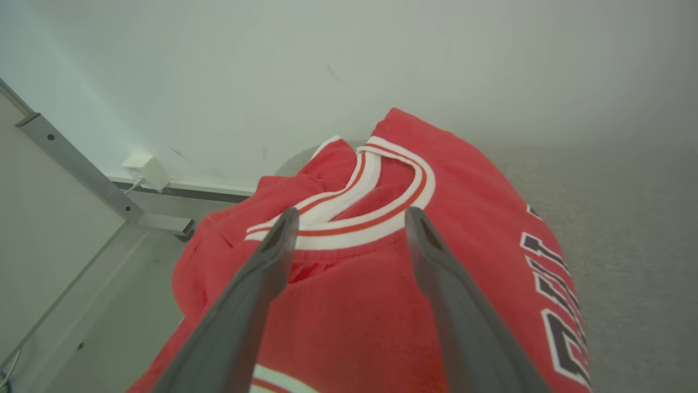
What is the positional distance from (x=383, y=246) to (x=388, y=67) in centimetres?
32.7

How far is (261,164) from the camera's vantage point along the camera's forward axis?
0.58 metres

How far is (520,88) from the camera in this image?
34.7 cm

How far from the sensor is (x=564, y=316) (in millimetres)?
112

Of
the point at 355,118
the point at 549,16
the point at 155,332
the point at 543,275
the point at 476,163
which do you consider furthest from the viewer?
the point at 155,332

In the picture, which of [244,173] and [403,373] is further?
[244,173]

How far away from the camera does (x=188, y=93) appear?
0.49 m

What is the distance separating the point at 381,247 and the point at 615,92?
1.356 feet

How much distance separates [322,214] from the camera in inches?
6.04

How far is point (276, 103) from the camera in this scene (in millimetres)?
459

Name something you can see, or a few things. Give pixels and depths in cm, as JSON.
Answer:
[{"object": "white box", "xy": [144, 170], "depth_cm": 65.2}, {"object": "garment", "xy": [381, 305], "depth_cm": 11.3}, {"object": "metal frame leg", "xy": [82, 170], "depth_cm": 53.4}]

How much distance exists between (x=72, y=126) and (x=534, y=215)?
973mm

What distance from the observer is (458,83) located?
36.4 centimetres

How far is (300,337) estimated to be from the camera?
0.11 m

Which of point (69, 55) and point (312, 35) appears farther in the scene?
point (69, 55)

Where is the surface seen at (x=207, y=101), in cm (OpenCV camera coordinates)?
(-26.7, -20.4, 49.0)

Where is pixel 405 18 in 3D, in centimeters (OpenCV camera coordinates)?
(7.1, -24.1, 32.6)

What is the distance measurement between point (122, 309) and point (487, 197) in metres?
0.86
